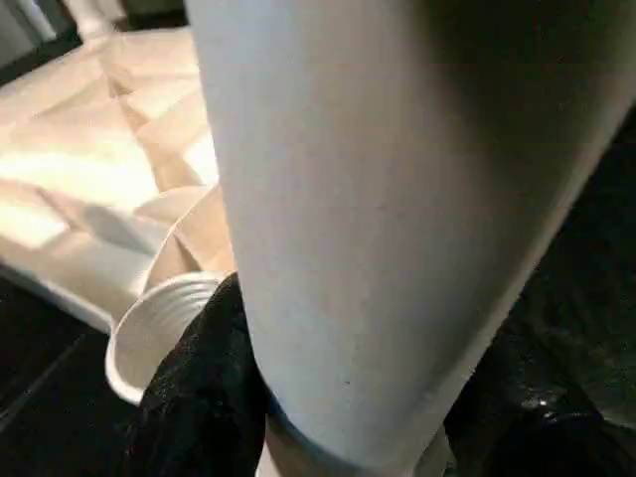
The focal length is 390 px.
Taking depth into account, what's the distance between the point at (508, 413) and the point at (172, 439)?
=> 0.06 m
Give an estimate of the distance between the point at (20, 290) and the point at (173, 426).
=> 0.31 m
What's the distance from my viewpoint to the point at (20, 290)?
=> 0.30 m
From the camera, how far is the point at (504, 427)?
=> 0.07 m
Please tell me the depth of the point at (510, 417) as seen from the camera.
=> 0.07 m
